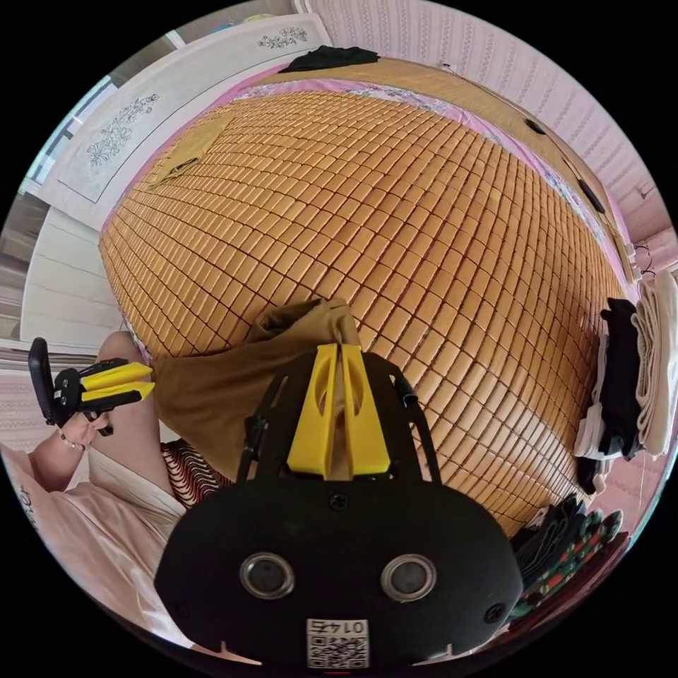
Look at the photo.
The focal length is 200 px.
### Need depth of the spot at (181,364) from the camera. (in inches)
8.2 in

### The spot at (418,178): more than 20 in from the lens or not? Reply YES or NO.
NO

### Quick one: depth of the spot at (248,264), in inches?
9.0 in

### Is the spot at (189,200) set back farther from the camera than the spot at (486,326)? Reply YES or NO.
YES

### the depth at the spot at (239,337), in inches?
8.8 in

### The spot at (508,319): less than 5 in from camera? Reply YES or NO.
NO

